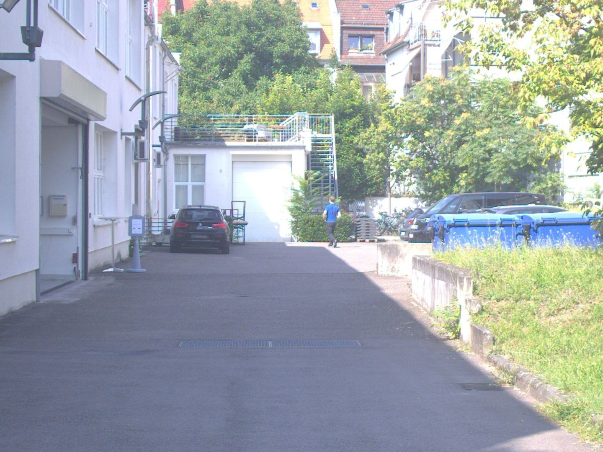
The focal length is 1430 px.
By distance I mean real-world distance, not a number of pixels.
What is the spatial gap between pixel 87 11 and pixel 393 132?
37.9 metres

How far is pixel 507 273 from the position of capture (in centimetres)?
1721

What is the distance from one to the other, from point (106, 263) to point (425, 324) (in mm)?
12733

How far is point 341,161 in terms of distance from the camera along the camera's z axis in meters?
66.9

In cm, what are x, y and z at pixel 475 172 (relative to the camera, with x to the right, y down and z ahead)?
(784, -240, 6458)

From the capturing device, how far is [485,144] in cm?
6300

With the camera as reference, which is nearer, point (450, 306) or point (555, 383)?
point (555, 383)

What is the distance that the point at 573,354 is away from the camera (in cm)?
1389

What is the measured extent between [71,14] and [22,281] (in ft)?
20.1

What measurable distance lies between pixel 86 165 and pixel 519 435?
19.7 meters

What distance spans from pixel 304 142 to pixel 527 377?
45.6 metres

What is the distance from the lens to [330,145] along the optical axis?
6910cm

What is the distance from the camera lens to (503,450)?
9.45 m

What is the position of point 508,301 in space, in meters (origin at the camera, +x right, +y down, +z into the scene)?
(2.34, 0.84, 16.17)

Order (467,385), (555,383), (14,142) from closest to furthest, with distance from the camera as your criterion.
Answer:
(555,383), (467,385), (14,142)

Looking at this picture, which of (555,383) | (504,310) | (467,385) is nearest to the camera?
(555,383)

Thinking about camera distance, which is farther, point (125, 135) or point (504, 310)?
point (125, 135)

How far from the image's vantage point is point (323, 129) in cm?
5833

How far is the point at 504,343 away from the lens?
14897mm

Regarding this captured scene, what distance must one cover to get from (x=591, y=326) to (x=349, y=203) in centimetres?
4376

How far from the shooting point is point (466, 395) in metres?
12.4

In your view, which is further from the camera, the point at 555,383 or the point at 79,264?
the point at 79,264

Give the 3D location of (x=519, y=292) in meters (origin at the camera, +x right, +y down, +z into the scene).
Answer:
(2.48, 0.76, 16.32)
